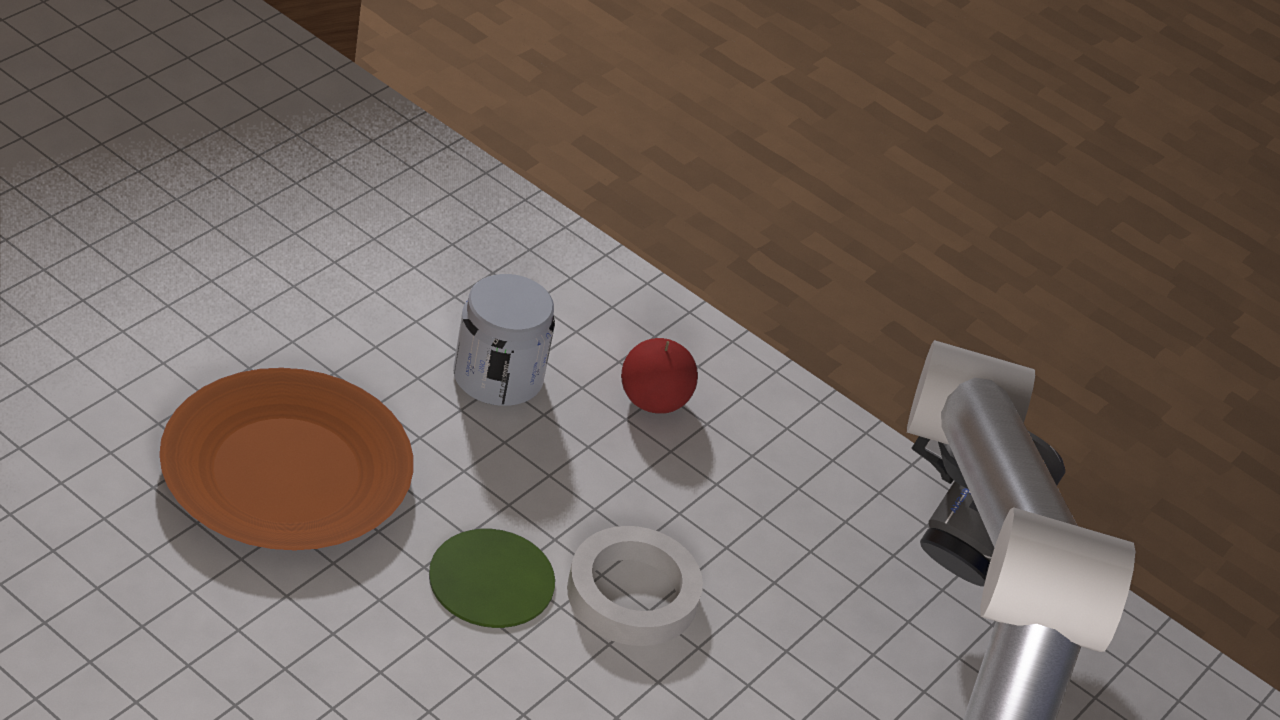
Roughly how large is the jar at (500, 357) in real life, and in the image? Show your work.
True size ≈ 11.5 cm
Edge pixels: (491, 403), (517, 275)
Size in pixels = sqrt((517 - 491)^2 + (403 - 275)^2) = 131 px
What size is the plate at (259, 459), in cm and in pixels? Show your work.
True size ≈ 21.1 cm
Edge pixels: (160, 459), (413, 459)
Size in pixels = 413 - 160 = 253 px
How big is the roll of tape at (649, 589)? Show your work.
True size ≈ 10.8 cm
Edge pixels: (571, 567), (697, 603)
Size in pixels = sqrt((697 - 571)^2 + (603 - 567)^2) = 131 px
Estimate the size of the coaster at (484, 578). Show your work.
True size ≈ 10.4 cm
Edge pixels: (429, 578), (554, 578)
Size in pixels = 554 - 429 = 125 px
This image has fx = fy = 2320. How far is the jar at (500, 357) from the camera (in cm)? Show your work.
Depth = focal length * true size / size in pixels = 2320 * 11.5 / 131 = 203.7 cm
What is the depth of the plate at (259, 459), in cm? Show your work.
Depth = focal length * true size / size in pixels = 2320 * 21.1 / 253 = 193.5 cm
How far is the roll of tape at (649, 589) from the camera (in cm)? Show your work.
Depth = focal length * true size / size in pixels = 2320 * 10.8 / 131 = 191.3 cm
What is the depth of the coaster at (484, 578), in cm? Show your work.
Depth = focal length * true size / size in pixels = 2320 * 10.4 / 125 = 193.0 cm
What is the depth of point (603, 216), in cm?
341.5
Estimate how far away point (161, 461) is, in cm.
192.4
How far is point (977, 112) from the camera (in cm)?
377.0
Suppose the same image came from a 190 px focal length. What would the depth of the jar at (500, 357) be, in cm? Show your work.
Depth = focal length * true size / size in pixels = 190 * 11.5 / 131 = 16.7 cm
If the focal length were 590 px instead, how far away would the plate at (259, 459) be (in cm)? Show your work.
Depth = focal length * true size / size in pixels = 590 * 21.1 / 253 = 49.2 cm
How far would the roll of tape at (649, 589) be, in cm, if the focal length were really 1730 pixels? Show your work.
Depth = focal length * true size / size in pixels = 1730 * 10.8 / 131 = 142.6 cm
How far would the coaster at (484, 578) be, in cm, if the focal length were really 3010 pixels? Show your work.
Depth = focal length * true size / size in pixels = 3010 * 10.4 / 125 = 250.4 cm
